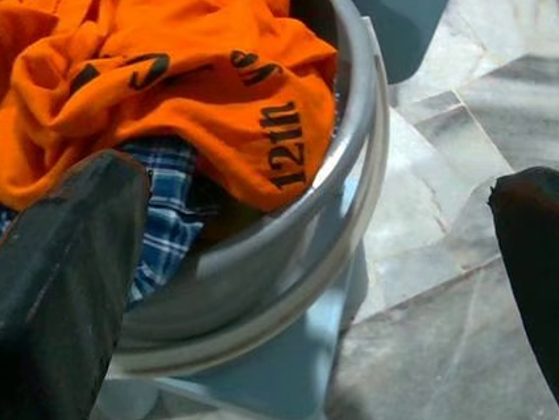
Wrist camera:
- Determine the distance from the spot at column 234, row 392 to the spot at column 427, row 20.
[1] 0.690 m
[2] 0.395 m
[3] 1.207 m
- [2]
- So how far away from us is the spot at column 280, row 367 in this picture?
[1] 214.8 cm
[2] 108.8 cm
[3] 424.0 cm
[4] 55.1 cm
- [4]
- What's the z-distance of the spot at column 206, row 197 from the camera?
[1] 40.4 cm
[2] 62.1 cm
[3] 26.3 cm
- [3]
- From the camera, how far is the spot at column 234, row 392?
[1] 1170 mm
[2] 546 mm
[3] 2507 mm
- [2]
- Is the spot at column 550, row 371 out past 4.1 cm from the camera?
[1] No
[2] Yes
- [2]
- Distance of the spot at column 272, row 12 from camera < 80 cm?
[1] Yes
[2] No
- [1]
